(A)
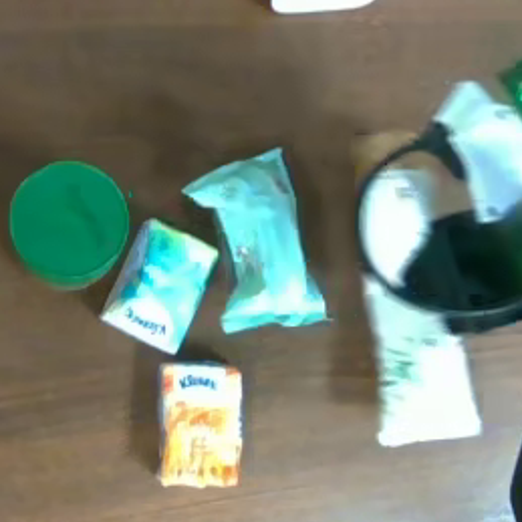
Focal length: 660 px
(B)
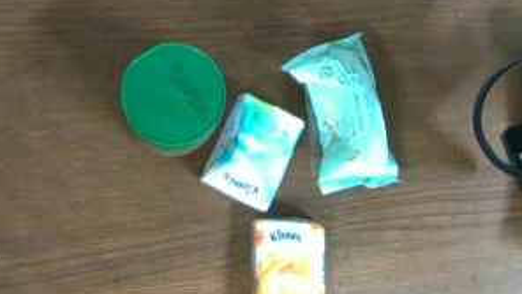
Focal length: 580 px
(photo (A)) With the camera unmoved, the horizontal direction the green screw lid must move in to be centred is right.
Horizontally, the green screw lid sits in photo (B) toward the left.
